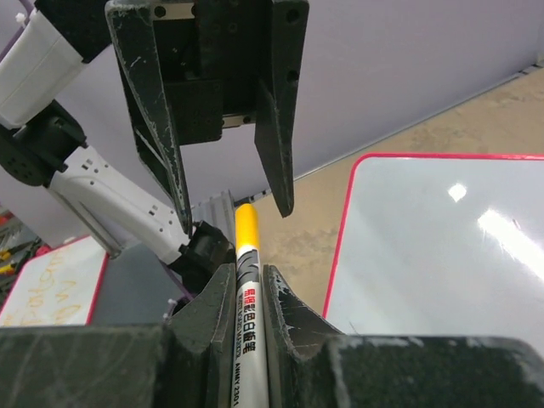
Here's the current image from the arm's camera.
> The spot at pixel (365,57) farther than the spot at pixel (365,269) by?
A. 17.0 centimeters B. 30.6 centimeters
B.
> Which has more distance from the camera: the spot at pixel (354,230) or the spot at pixel (495,291)?
A. the spot at pixel (354,230) B. the spot at pixel (495,291)
A.
> The spot at pixel (8,221) vs the spot at pixel (543,214): is the first one nearer the camera?
A. Yes B. No
B.
> Give the depth of the spot at pixel (71,96) relative to the camera.
A. 308.4 centimeters B. 142.9 centimeters C. 66.2 centimeters D. 30.7 centimeters
C.
> How far is the spot at pixel (365,269) away from the spot at pixel (8,221)?
A. 66.4 centimeters B. 143.0 centimeters C. 97.4 centimeters
B.
> how far is it the spot at pixel (495,291) to the spot at pixel (71,96)
A. 71.5 centimeters B. 112.2 centimeters C. 45.5 centimeters
A.
